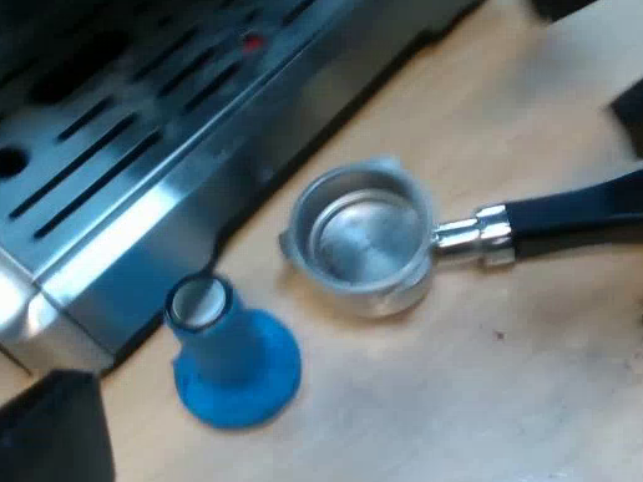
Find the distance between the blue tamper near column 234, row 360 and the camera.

Estimated at 27.6 cm.

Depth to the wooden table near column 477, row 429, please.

Looks like 29.2 cm.

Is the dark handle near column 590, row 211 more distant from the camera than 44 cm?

no

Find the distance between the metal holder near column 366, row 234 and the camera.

The camera is 32.1 cm from the metal holder near column 366, row 234.

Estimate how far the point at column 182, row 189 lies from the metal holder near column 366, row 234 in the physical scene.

roughly 7.8 cm

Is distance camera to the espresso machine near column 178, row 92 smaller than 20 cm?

no

